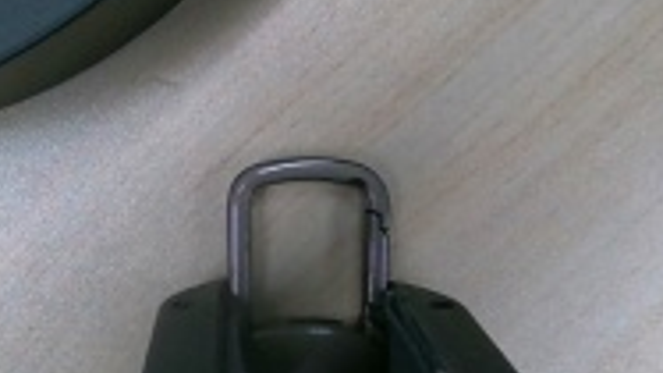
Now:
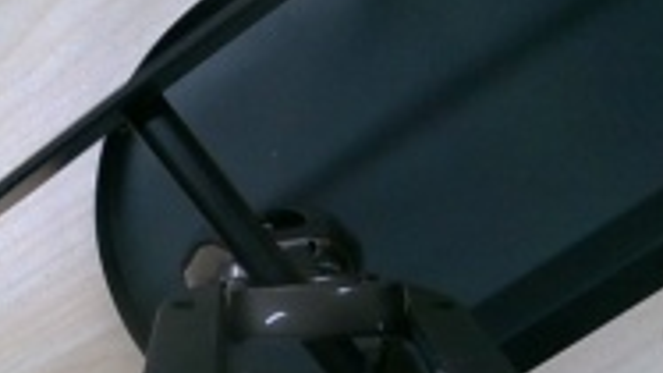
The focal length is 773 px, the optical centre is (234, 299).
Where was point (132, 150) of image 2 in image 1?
out of view
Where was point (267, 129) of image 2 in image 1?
out of view
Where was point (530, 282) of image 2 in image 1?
out of view
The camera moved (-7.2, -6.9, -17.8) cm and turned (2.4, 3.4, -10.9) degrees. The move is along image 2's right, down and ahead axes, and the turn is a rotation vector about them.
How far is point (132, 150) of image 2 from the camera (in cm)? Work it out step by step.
Match in image 1: out of view, so can't triangulate
Depth by eye ~ 25.4 cm
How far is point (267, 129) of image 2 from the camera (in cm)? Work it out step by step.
Match in image 1: out of view, so can't triangulate
Depth by eye ~ 25.9 cm
